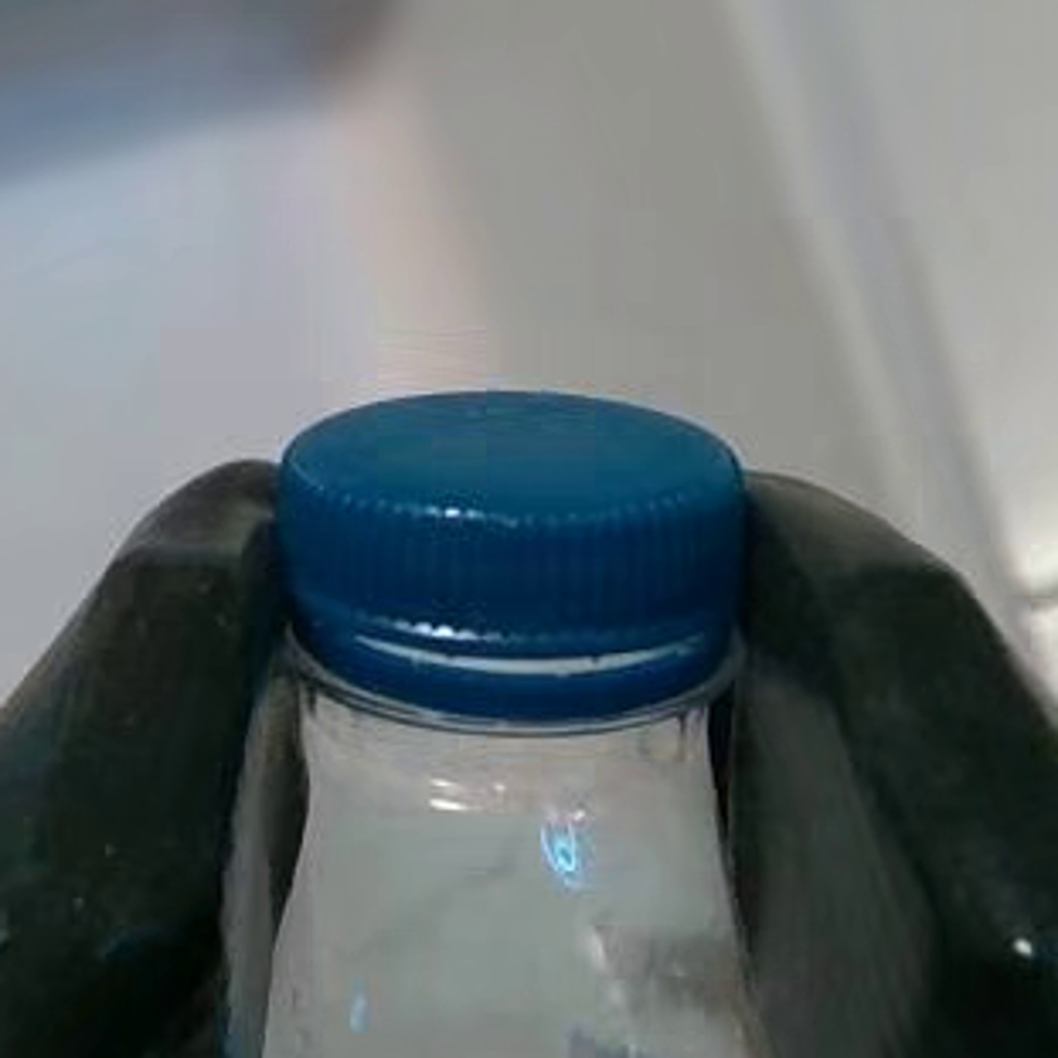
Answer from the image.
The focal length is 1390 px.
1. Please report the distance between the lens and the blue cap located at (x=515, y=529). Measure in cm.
Roughly 7.7 cm from the viewpoint.
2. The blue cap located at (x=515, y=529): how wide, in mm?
Best guess: 27 mm.
